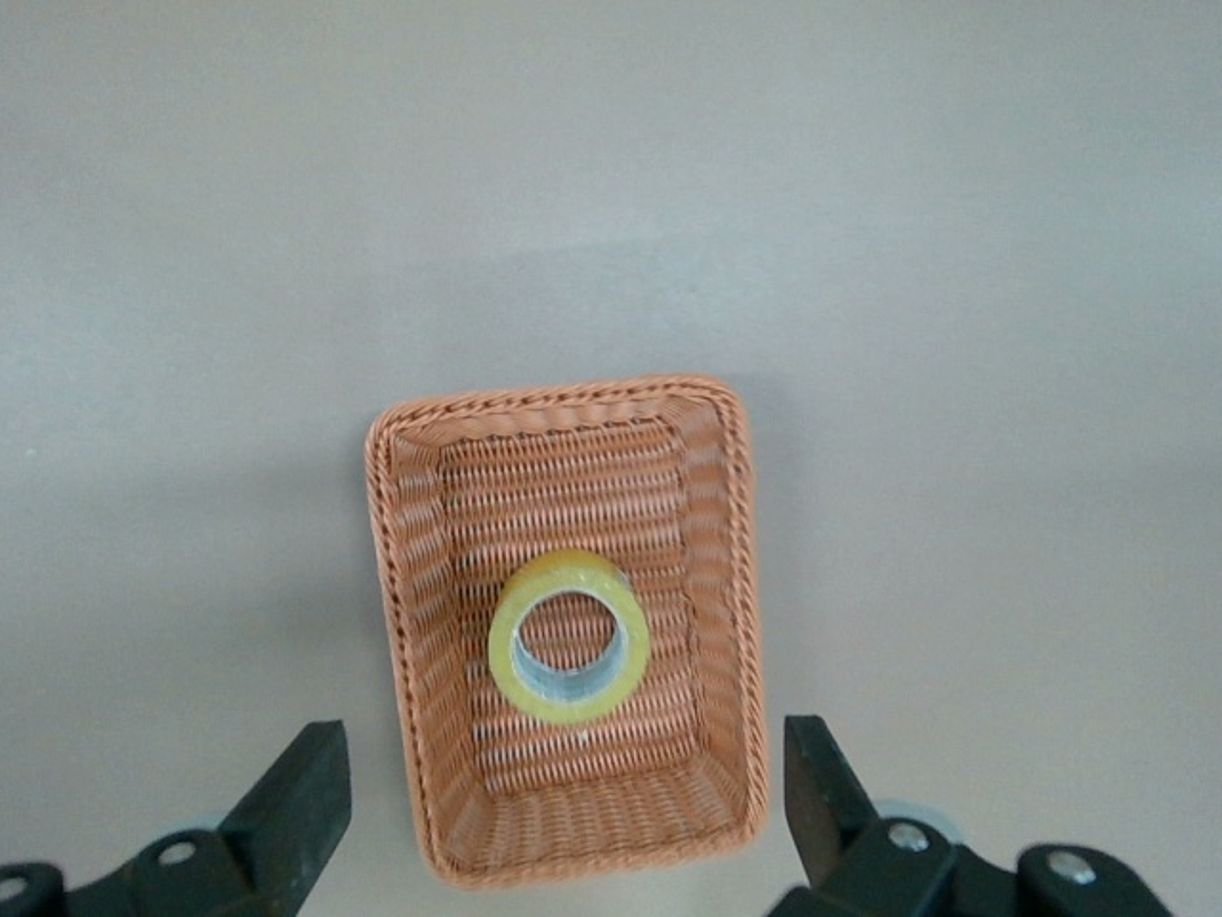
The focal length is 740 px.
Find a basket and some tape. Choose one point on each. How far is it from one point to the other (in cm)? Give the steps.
Basket: pixel (631, 472), depth ≈ 53.5 cm
Tape: pixel (558, 696), depth ≈ 53.6 cm
Gap in the image plane ≈ 17.1 cm
Depth gap = 53.6 − 53.5 = 0.1 cm
Total distance = √(gap in the image plane² + depth gap²) = √(17.1² + 0.1²) = 17.1 cm
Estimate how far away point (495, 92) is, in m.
0.491
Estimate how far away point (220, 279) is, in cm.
49.5
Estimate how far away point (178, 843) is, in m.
0.104
